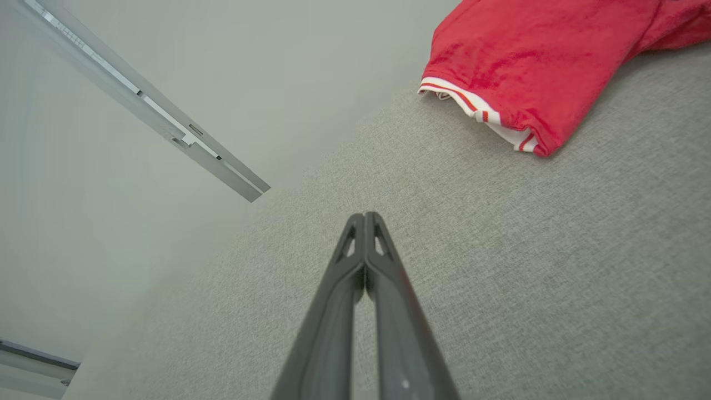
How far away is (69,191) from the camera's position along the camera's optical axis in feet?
2.230

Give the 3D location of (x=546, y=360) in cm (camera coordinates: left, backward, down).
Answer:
(-8.7, -12.2, 7.3)

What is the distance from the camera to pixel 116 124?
618 mm

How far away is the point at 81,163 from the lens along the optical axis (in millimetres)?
648

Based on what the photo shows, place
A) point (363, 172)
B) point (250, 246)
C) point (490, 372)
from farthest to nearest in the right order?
point (250, 246), point (363, 172), point (490, 372)

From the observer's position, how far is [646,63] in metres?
0.181

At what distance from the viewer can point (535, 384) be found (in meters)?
0.119

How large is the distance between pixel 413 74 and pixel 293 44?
288 millimetres

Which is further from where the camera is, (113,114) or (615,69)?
(113,114)

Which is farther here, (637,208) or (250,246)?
(250,246)

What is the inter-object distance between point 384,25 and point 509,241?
603 mm

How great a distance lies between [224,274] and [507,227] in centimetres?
31.7

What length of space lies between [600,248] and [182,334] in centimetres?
39.0

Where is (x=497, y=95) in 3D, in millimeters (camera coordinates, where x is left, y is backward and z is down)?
(-112, -214, -82)

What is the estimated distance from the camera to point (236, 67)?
603 mm

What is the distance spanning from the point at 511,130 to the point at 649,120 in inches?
2.99

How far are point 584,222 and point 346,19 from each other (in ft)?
2.004

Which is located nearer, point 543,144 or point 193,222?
point 543,144

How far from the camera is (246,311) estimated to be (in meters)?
0.265

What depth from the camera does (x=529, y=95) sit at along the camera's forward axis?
0.194m

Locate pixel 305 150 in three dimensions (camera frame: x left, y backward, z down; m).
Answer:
(0.132, -0.741, -0.135)

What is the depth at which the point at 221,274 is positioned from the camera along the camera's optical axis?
34.6 centimetres

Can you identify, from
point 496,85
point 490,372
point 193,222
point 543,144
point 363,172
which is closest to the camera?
point 490,372
